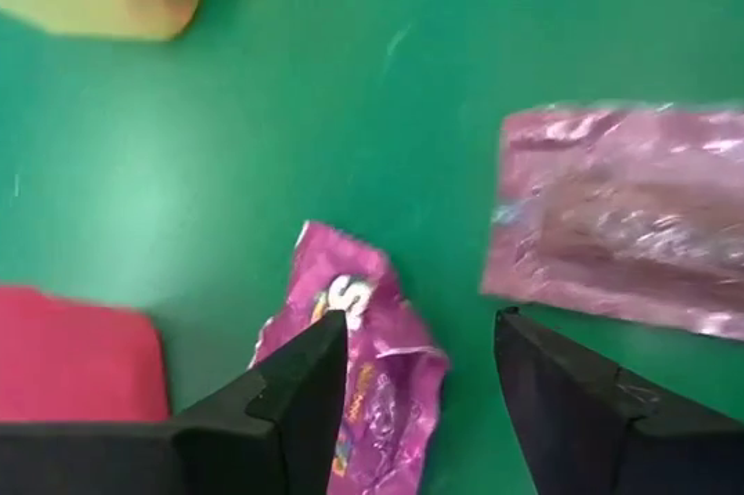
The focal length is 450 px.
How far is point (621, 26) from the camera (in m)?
0.135
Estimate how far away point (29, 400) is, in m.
0.126
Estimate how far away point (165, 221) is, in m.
0.192
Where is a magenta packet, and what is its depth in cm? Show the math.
Position in the image: (656, 227)
Edges: (651, 322), (653, 109)
Size in pixels = sqrt((653 - 651)**2 + (322 - 109)**2) = 213 px
Physical size ~ 6.0 cm
Distance from the camera = focal length * physical size / size in pixels = 450 * 6.0 / 213 = 12.7 cm
